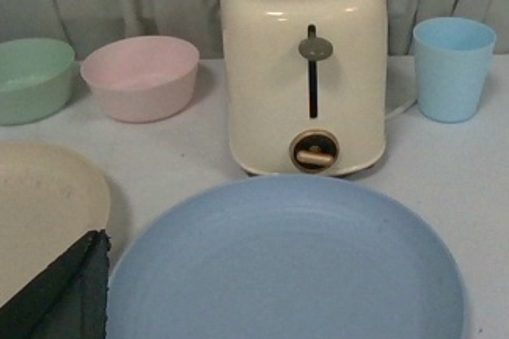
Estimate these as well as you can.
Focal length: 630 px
Check whether the blue plate near <285, 309> sits less than 8 in away from the jaw tips. Yes or no? No.
